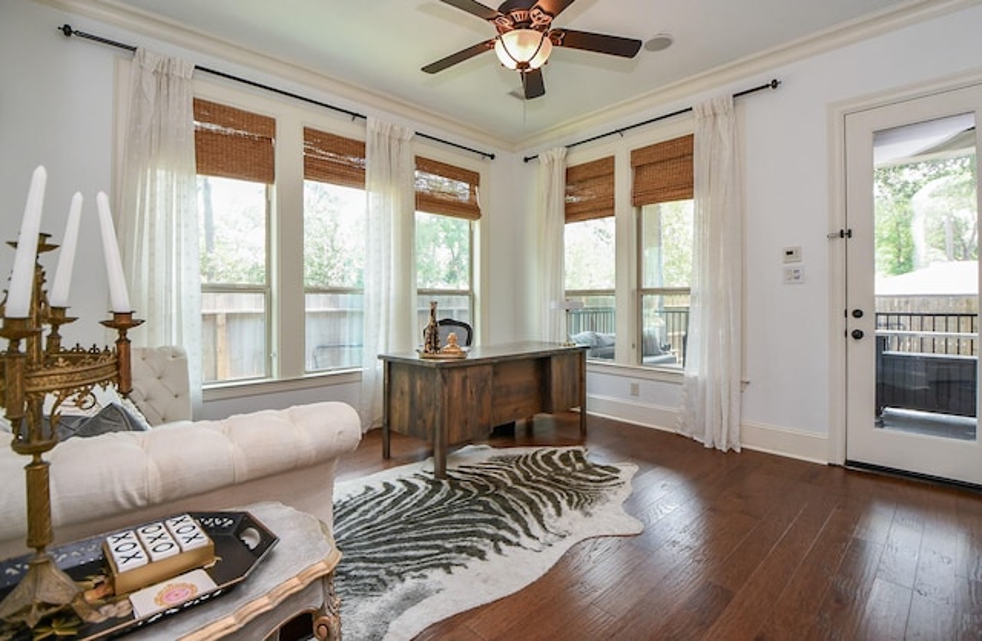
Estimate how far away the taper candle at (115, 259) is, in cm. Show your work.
Opposite edges: (97, 193), (122, 313)
Real size: about 23.1 cm
Size in the image = sqrt((122 - 97)^2 + (313 - 193)^2) = 123 px
Focal length: about 460 px
Distance from the camera = focal length * real size / size in the image = 460 * 23.1 / 123 = 86.4 cm
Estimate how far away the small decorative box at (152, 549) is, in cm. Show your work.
Opposite edges: (110, 573), (213, 541)
Real size: about 20.1 cm
Size in the image = sqrt((213 - 110)^2 + (573 - 541)^2) = 108 px
Distance from the camera = focal length * real size / size in the image = 460 * 20.1 / 108 = 85.6 cm
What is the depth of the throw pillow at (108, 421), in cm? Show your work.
Opposite edges: (58, 430), (144, 419)
Real size: about 29.7 cm
Size in the image = sqrt((144 - 58)^2 + (430 - 419)^2) = 87 px
Distance from the camera = focal length * real size / size in the image = 460 * 29.7 / 87 = 157.0 cm
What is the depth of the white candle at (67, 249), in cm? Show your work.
Opposite edges: (75, 192), (57, 307)
Real size: about 21.4 cm
Size in the image = sqrt((75 - 57)^2 + (307 - 192)^2) = 116 px
Distance from the camera = focal length * real size / size in the image = 460 * 21.4 / 116 = 84.9 cm
